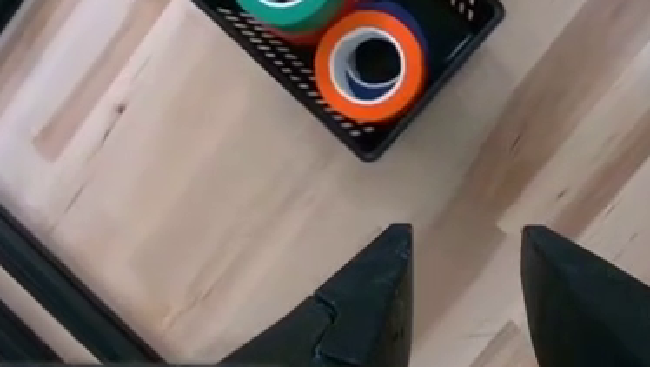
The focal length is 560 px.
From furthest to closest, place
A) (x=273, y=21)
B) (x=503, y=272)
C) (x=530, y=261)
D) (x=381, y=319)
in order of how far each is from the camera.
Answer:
(x=503, y=272) → (x=273, y=21) → (x=530, y=261) → (x=381, y=319)

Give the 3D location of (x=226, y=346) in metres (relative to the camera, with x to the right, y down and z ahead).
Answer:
(-0.065, 0.111, 0.402)

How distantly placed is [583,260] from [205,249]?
0.343 meters

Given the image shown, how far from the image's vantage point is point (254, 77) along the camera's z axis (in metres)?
0.387

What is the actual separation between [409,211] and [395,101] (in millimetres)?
83

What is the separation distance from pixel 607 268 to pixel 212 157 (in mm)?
341

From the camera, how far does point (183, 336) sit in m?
0.411

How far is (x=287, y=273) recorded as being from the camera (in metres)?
0.386

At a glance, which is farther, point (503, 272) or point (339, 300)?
point (503, 272)

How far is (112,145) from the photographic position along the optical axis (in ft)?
1.384

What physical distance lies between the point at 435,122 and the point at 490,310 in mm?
123

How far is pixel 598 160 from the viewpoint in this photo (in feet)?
1.048

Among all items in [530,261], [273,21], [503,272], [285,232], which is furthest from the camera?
[285,232]

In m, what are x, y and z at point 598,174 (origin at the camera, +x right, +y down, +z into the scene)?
(0.165, -0.005, 0.320)

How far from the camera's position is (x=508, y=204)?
338mm

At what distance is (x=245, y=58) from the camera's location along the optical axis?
1.272 feet

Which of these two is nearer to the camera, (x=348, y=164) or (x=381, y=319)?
(x=381, y=319)

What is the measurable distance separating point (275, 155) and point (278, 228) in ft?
0.160

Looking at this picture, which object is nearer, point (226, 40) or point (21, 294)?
point (226, 40)

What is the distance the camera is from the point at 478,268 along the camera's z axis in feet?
1.134

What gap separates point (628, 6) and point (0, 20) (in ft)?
1.410

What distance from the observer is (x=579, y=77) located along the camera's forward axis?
321mm

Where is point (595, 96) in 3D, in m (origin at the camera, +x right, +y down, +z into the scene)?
(0.163, -0.052, 0.318)
